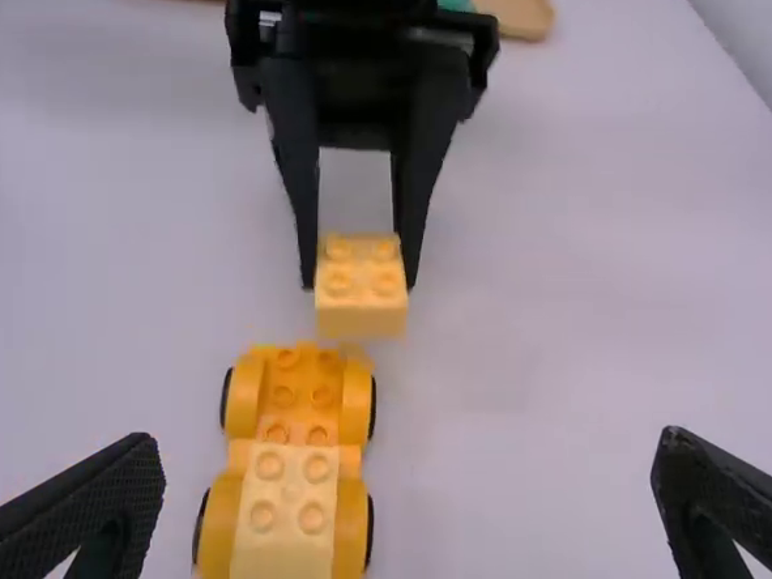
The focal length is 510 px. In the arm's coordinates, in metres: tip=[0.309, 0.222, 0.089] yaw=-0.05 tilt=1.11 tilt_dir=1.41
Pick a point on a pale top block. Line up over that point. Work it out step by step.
Pale top block: at (288, 506)
Spot straight below the gripper: (351, 545)
Gap right in the image ≈ -0.022 m
Gap up in the image ≈ 0.010 m
Image right, in the arm's axes = (cos(yaw), sin(yaw)) = (cos(-0.05), sin(-0.05)) = (0.999, -0.050)
Image up, in the arm's axes = (-sin(yaw), cos(yaw)) = (0.050, 0.999)
Move = gap right · image right + gap up · image up = -0.022 · (0.999, -0.050) + 0.010 · (0.050, 0.999) = (-0.021, 0.011) m
Goal = tip + move = (0.309, 0.222) + (-0.021, 0.011) = (0.288, 0.233) m
Length of the move = √((-0.021)² + 0.011²) = 0.024 m
Lined up to begin with (within 0.02 m)? 0.024 ≥ 0.02, so no
